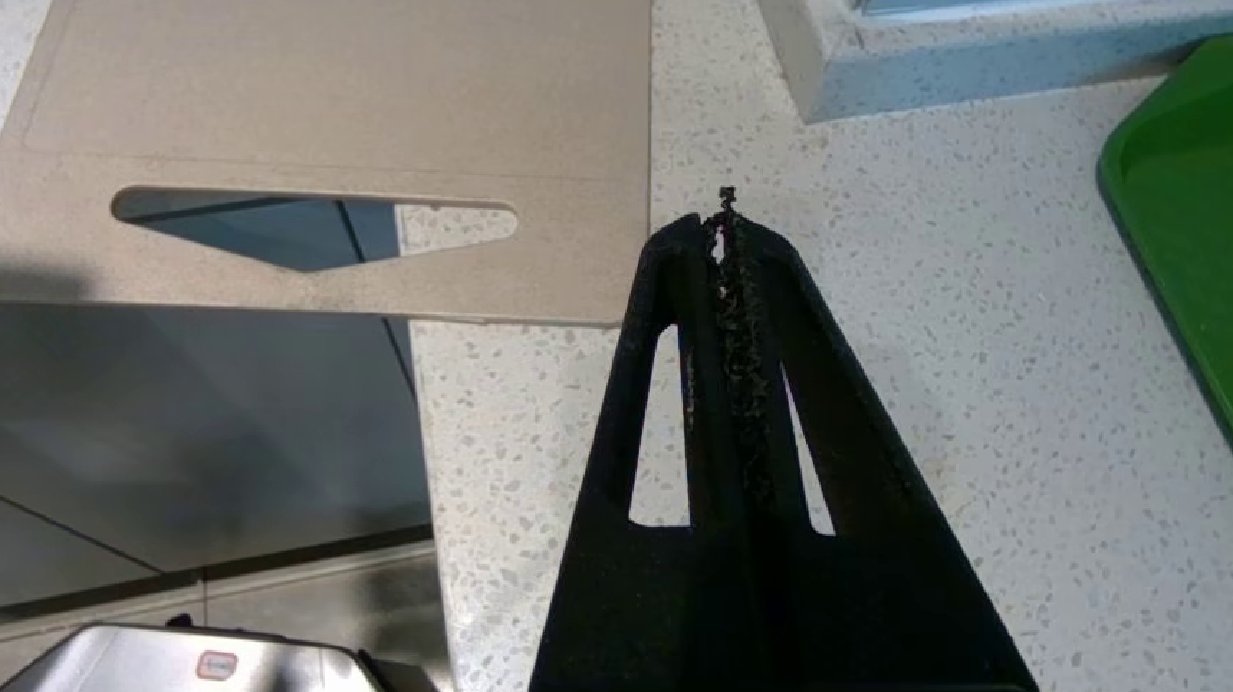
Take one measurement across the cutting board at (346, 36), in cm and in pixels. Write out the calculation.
Physical size ~ 25.6 cm
Edges: (42, 31), (648, 42)
Size in pixels = sqrt((648 - 42)**2 + (42 - 31)**2) = 606 px
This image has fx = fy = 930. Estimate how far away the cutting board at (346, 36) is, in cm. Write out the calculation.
Distance = focal length * physical size / size in pixels = 930 * 25.6 / 606 = 39.3 cm
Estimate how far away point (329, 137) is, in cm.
37.6
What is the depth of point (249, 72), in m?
0.386
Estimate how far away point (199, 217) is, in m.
0.364
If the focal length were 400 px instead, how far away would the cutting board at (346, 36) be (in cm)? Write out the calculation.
Distance = focal length * physical size / size in pixels = 400 * 25.6 / 606 = 16.9 cm
